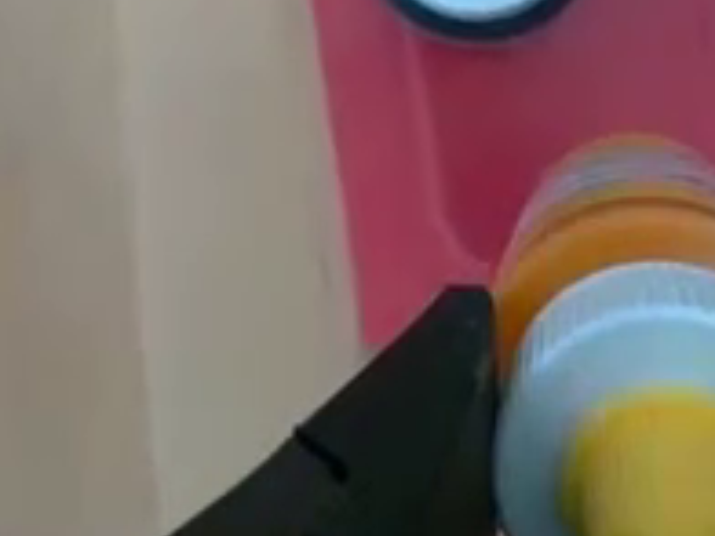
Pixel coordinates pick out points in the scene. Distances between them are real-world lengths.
| dist point x=20, y=129 to point x=417, y=344 | 17.8 centimeters |
| Distance (point x=74, y=439, point x=282, y=486) | 20.0 centimeters |
| point x=158, y=271 distance from viewpoint | 25.4 centimeters |
